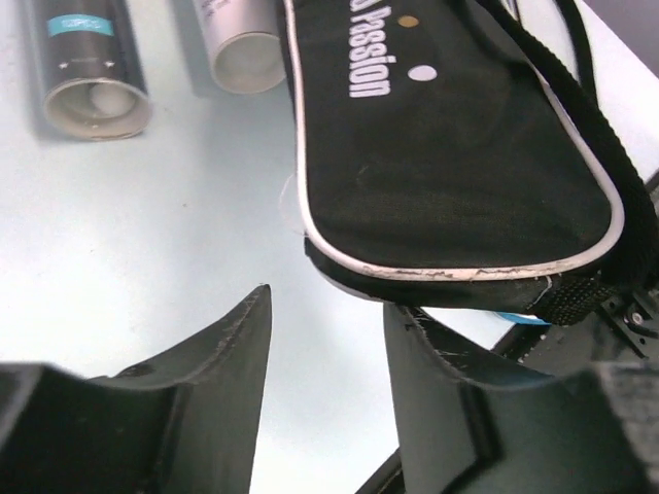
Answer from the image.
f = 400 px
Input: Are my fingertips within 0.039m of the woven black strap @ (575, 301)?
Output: No.
